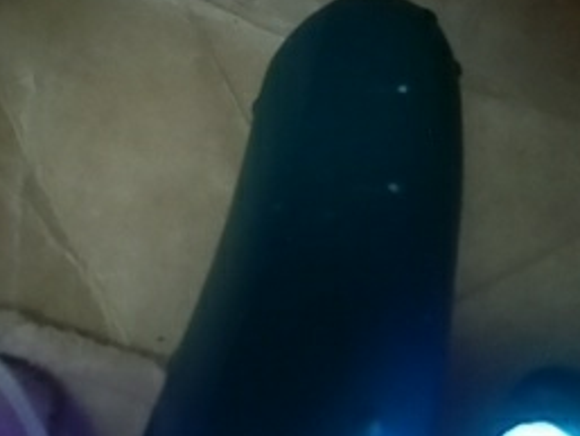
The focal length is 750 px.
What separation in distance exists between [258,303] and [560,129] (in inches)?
2.16

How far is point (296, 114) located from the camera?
0.273 ft

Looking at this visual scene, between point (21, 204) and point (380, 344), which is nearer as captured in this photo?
point (380, 344)

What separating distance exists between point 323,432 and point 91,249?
4.1cm

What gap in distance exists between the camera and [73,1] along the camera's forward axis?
97 mm

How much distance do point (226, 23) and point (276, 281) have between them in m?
0.043

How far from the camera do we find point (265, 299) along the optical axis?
2.79 inches

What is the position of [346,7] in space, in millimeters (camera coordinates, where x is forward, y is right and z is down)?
(91, 7, -25)

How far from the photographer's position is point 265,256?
0.074 m

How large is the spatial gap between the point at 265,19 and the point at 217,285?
1.64 inches

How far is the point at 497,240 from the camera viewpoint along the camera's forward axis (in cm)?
9.9

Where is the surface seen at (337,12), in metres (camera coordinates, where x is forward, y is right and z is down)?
(0.090, 0.006, -0.025)

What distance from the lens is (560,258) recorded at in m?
0.099

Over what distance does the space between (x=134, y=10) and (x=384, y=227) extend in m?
0.048

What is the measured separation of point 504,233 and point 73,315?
0.055 m

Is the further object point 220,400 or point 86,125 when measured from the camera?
point 86,125

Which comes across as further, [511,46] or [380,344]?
[511,46]

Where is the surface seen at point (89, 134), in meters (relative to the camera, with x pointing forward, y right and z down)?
(0.093, -0.026, -0.011)

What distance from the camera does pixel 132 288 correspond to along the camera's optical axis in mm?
90

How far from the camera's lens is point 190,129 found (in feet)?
0.314

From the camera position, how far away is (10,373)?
0.081 metres
